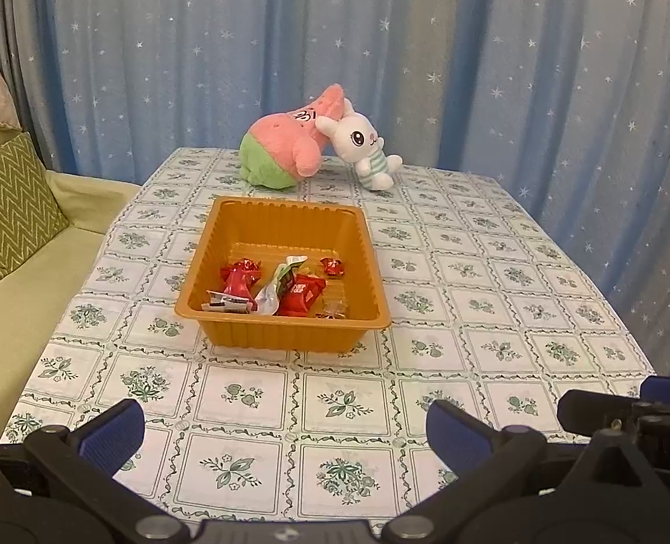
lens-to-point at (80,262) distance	109.9 cm
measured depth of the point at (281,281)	52.8 cm
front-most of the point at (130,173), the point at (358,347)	the point at (358,347)
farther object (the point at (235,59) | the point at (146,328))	the point at (235,59)
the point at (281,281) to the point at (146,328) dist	17.3 cm
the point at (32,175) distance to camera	110.6 cm
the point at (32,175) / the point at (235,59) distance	74.2 cm
